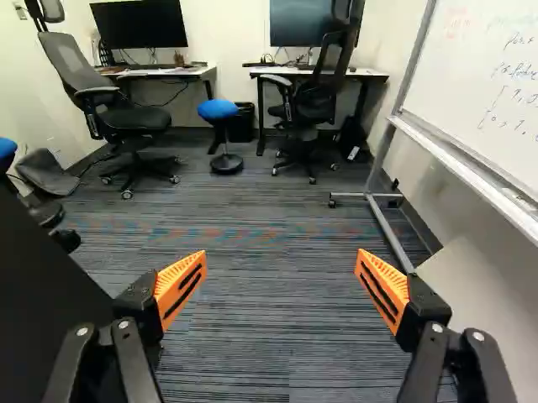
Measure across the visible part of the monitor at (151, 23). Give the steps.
Actual size ≈ 78.9 cm
Opposite edges: (96, 25), (182, 23)
Size in the image = √((182 − 96)² + (25 − 23)²) = 86 px
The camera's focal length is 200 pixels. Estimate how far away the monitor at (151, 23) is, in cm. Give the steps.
Distance from the camera = focal length × actual size / size in the image = 200 × 78.9 / 86 = 183.5 cm
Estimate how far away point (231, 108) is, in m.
1.575
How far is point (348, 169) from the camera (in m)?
2.030
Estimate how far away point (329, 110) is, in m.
1.612
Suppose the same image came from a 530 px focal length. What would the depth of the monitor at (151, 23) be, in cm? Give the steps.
Distance from the camera = focal length × actual size / size in the image = 530 × 78.9 / 86 = 486.2 cm
